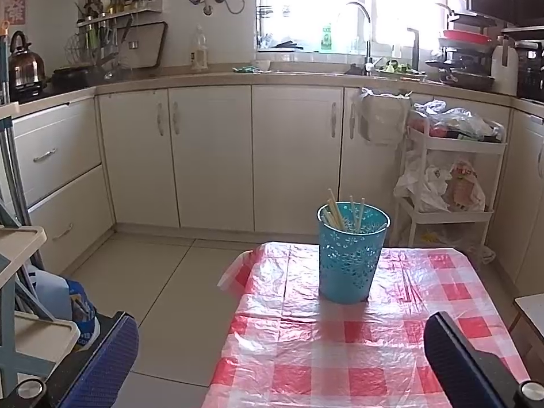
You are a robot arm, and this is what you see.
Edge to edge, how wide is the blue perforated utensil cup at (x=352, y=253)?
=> 11.2 centimeters
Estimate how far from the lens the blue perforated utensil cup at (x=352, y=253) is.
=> 59.3 centimeters
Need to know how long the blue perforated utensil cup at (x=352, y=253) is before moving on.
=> 20.0 centimeters
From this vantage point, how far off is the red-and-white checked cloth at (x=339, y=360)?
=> 51.5 centimeters
